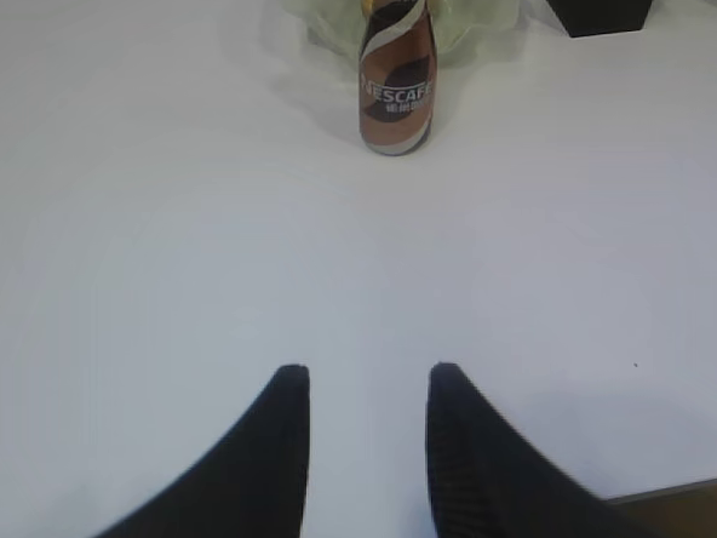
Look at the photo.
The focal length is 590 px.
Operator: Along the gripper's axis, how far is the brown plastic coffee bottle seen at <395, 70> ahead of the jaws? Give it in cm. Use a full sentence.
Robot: The brown plastic coffee bottle seen at <395, 70> lies ahead of the gripper tips, along the gripper axis, by 32.6 cm.
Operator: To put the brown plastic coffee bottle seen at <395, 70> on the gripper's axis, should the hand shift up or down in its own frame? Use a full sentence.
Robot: For pointing at the brown plastic coffee bottle seen at <395, 70>, the required vertical shift in the end effector's frame is up.
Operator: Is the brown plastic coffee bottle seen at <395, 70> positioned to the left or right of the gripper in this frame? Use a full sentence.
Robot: Measured against the claw, the brown plastic coffee bottle seen at <395, 70> lies right.
